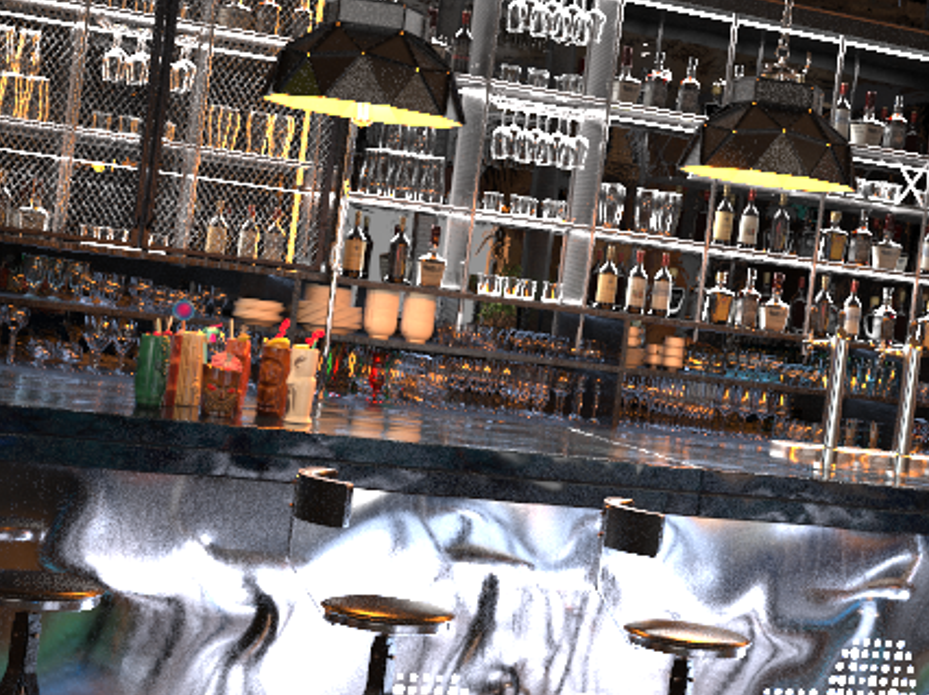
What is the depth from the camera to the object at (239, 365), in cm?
551.4
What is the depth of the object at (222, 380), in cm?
524.7
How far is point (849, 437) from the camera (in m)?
9.29
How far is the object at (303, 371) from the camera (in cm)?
535.1
